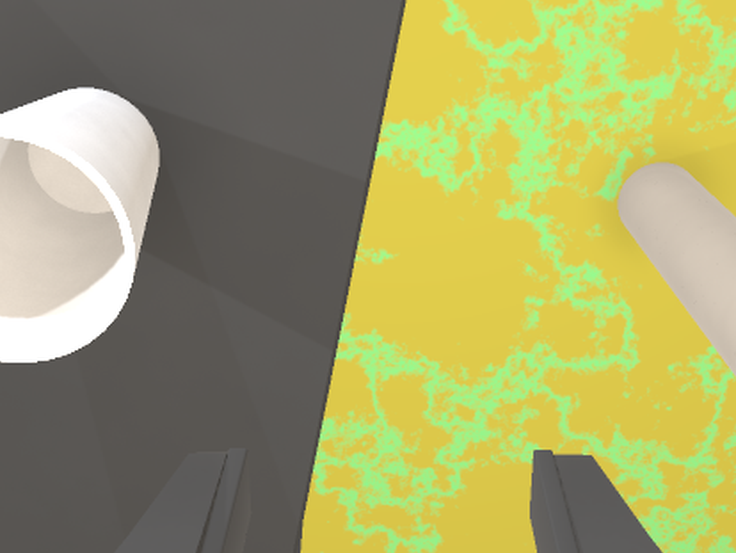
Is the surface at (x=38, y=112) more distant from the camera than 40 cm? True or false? false
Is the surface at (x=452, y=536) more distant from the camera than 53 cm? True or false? true
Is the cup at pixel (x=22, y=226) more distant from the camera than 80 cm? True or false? false
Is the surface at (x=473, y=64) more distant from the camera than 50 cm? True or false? true
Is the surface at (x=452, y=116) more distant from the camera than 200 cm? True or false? false
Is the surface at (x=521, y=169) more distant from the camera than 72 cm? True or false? true
